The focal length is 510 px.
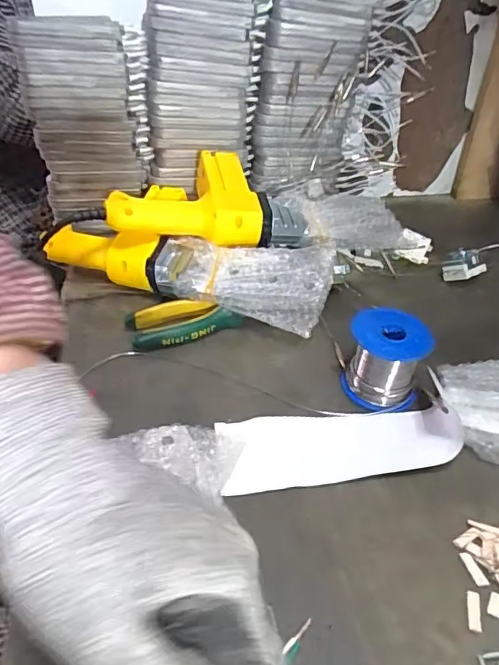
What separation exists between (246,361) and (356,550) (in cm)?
18.6

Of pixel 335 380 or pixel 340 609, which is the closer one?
pixel 340 609

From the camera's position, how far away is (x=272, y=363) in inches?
17.72

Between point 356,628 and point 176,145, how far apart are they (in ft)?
1.629

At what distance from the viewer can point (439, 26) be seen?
589 millimetres

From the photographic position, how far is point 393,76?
0.616m

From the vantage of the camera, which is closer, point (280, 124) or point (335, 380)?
point (335, 380)

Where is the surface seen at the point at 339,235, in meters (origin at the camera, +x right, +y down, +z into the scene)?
(0.095, -0.103, 0.533)

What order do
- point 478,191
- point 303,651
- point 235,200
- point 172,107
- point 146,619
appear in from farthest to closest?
point 478,191 → point 172,107 → point 235,200 → point 303,651 → point 146,619

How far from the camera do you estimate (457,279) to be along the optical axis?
549 mm

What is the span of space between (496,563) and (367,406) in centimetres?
14.4

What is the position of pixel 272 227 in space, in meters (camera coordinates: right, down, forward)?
(0.024, -0.107, 0.514)

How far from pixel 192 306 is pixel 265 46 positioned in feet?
0.940

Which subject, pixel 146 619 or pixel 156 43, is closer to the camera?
pixel 146 619

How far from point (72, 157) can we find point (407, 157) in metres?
0.435

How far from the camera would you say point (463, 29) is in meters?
0.592

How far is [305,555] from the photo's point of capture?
1.047 ft

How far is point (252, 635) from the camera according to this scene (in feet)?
0.550

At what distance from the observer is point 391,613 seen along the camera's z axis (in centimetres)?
29.5

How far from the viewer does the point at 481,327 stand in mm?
511

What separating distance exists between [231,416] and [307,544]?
115 mm

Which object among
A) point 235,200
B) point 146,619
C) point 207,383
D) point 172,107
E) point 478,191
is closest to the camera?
point 146,619

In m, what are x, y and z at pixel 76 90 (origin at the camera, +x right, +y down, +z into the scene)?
(-0.183, -0.256, 0.532)
